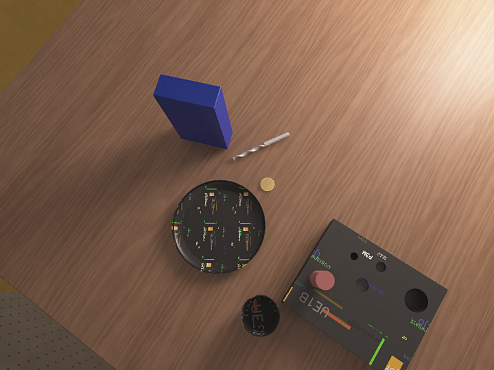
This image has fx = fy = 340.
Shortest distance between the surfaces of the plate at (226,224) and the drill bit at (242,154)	4.0 centimeters
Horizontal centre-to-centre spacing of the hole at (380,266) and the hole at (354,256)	4.0 centimeters
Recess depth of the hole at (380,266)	0.6 centimeters
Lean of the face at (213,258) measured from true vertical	90 degrees
